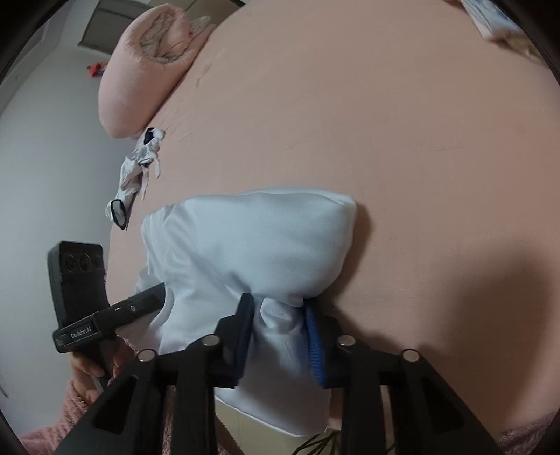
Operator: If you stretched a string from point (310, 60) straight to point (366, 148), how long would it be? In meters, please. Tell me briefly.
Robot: It comes to 0.149 meters.
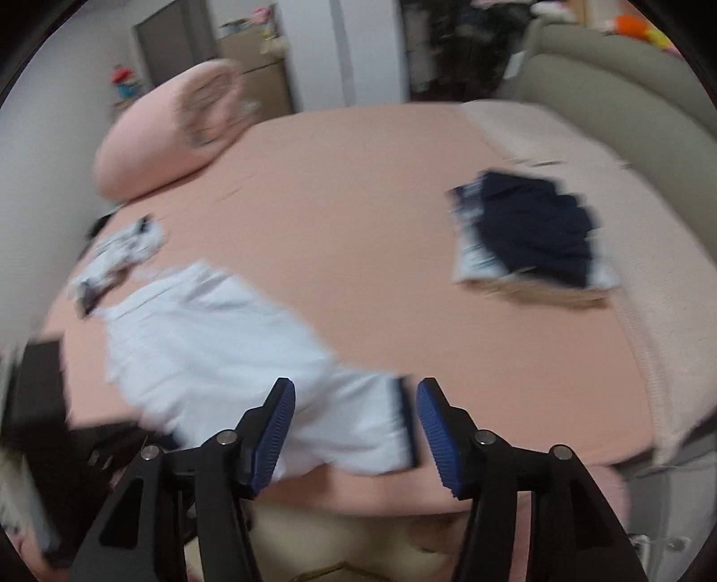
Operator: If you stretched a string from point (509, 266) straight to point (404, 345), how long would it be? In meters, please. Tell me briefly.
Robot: It comes to 0.162 meters.
